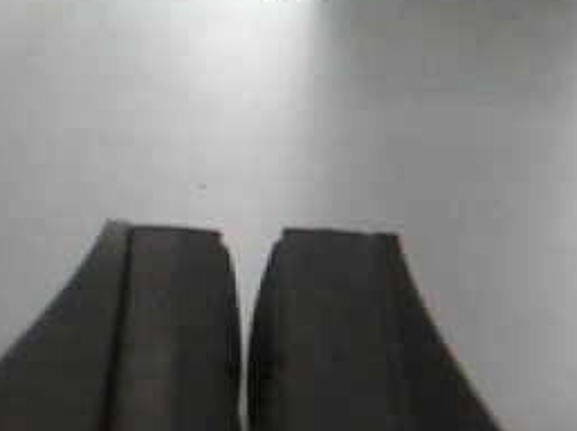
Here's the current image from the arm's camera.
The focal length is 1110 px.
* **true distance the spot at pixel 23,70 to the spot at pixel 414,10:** 1.20 meters
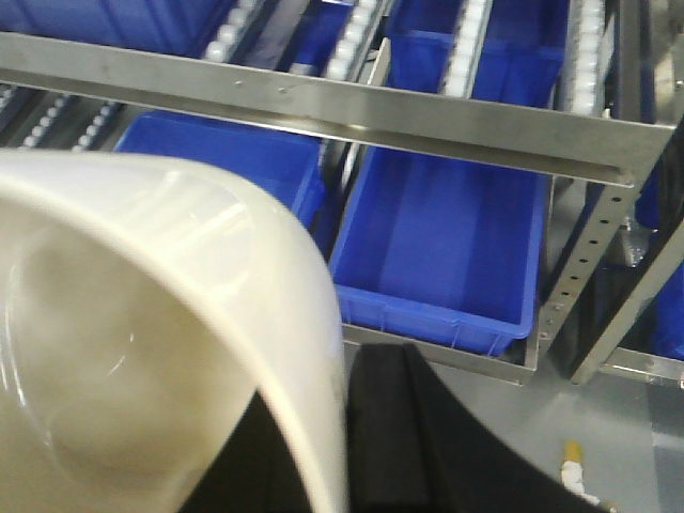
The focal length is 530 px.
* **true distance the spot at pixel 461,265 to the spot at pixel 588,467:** 0.51 meters
